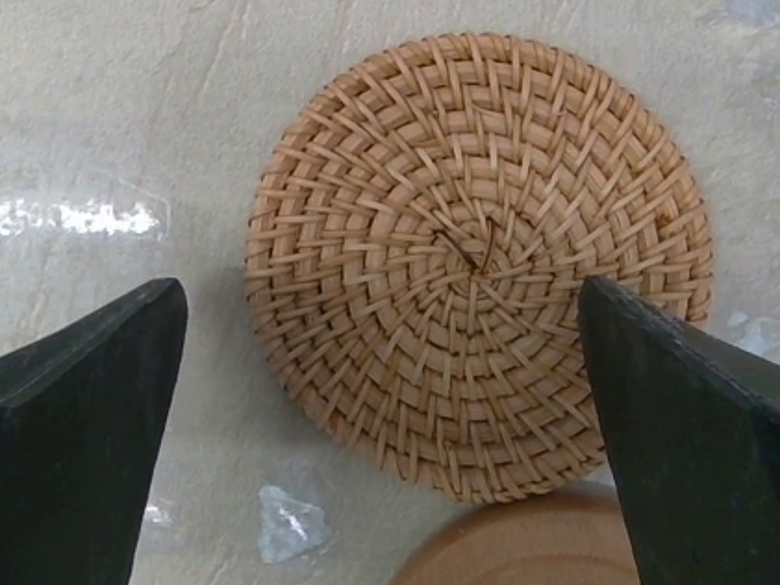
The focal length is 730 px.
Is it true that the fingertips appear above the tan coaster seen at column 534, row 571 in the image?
Yes
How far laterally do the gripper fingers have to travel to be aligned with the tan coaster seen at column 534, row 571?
3cm to the right
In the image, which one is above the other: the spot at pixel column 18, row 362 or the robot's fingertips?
The robot's fingertips
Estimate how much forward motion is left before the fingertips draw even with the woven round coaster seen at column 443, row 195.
Approximately 2cm
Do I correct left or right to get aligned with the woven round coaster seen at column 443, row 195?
Right
